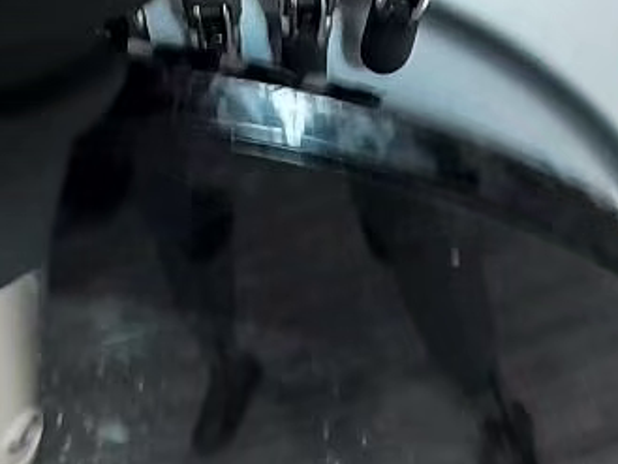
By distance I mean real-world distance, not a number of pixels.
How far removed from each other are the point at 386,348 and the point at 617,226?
72mm

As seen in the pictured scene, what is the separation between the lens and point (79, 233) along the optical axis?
0.492 ft

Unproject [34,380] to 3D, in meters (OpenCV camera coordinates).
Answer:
(-0.037, 0.020, 0.076)

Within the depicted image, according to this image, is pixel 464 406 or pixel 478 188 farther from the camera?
pixel 464 406

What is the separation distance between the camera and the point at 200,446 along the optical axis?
0.681ft

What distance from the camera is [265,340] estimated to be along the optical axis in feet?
0.58

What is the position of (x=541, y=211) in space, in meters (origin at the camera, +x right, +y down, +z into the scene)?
(0.059, -0.005, 0.159)

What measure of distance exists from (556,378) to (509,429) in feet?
0.09

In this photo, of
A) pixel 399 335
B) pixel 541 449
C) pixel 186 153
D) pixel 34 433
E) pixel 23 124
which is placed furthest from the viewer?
pixel 541 449

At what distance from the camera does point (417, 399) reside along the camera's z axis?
0.20 metres

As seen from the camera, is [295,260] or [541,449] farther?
[541,449]

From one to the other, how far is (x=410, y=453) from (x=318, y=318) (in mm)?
78

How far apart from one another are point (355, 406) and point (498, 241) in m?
0.07

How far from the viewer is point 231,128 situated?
14.4 centimetres

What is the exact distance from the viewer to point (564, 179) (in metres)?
0.16

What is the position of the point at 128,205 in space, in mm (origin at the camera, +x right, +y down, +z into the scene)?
(-47, -7, 147)

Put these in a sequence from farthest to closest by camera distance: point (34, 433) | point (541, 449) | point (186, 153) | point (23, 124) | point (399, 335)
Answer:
point (541, 449) → point (399, 335) → point (186, 153) → point (34, 433) → point (23, 124)

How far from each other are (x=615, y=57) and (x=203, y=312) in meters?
0.15

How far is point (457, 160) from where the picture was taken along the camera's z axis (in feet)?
0.49

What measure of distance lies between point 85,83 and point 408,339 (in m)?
0.14

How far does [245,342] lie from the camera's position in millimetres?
177

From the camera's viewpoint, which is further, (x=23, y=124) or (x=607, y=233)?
(x=607, y=233)

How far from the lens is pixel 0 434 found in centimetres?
7.3
